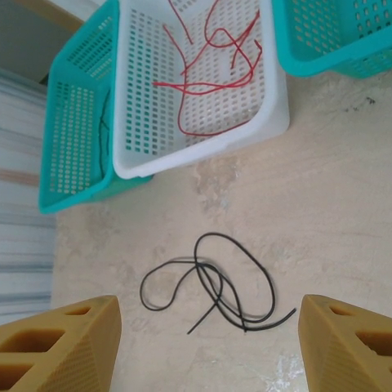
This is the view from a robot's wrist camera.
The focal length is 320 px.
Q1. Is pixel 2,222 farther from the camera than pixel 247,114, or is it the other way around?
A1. Pixel 2,222.

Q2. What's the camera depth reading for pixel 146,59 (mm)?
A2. Somewhere near 526 millimeters.

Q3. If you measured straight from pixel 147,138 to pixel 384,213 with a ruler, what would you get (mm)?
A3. Best guess: 337 millimeters.

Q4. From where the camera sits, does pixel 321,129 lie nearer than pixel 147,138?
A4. yes

